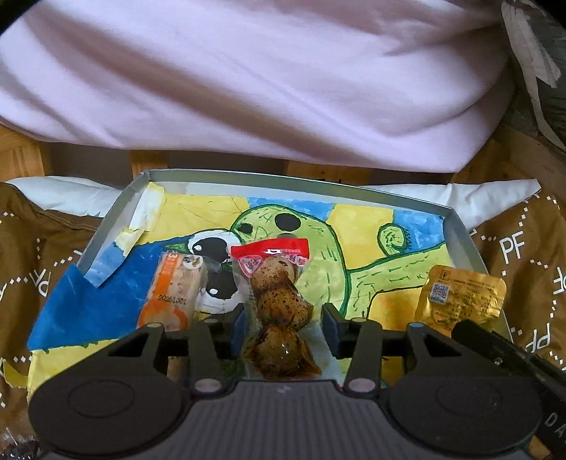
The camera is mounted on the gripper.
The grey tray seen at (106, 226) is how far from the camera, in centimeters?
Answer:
19.2 centimeters
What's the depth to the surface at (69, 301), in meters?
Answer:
0.139 meters
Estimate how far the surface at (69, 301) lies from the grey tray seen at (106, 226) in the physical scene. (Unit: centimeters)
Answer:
7.8 centimeters
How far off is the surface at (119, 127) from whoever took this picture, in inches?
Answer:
8.1 inches
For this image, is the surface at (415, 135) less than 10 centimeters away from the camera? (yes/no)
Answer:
no
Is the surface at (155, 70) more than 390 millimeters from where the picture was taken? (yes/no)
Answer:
no
